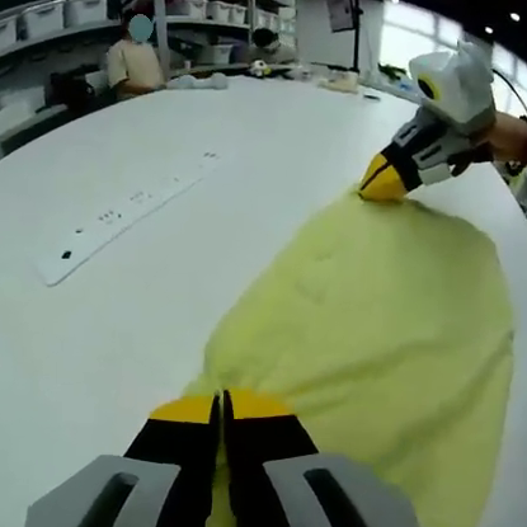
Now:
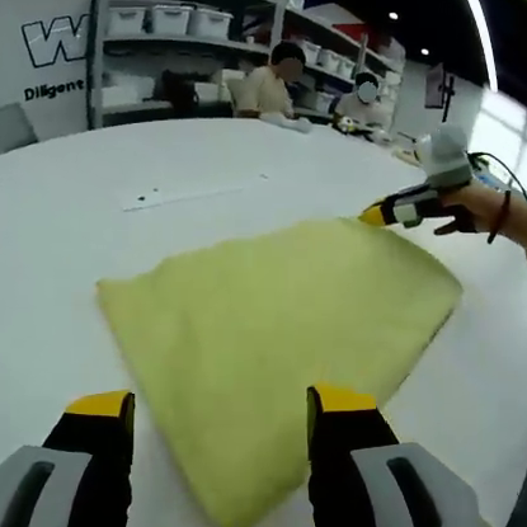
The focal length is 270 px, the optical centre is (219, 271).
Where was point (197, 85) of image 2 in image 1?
[88, 77]
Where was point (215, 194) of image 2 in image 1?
[163, 209]
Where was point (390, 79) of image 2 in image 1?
[284, 14]
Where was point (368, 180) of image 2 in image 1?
[321, 124]
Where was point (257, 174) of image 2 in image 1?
[200, 157]
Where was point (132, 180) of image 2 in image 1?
[45, 227]
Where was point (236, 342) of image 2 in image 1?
hidden
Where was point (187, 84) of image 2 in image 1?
[78, 79]
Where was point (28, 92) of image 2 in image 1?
out of view
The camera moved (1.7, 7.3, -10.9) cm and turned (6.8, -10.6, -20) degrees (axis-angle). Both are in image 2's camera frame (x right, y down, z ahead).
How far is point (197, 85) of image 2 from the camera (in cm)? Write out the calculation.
Match in image 1: (88, 77)
Lens distortion: too large to triangulate
Depth by eye ≈ 184.0 cm
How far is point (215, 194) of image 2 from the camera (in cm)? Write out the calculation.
Match in image 1: (163, 209)
Lens distortion: small
With the camera's turn undone = (163, 209) rotated by (-6.8, 10.6, 20) degrees = (232, 236)
Parallax in y = 236 - 194 = 42 px
Pixels from centre = 236 - 271 = -35 px
Depth = (focal length × move down - pixels from centre × move ahead) / parallax = (270 × 7.3 - (-35) × (-10.9)) / 42 = (1971 - 381.5) / 42 = 1589.5 / 42 = 37.8 cm
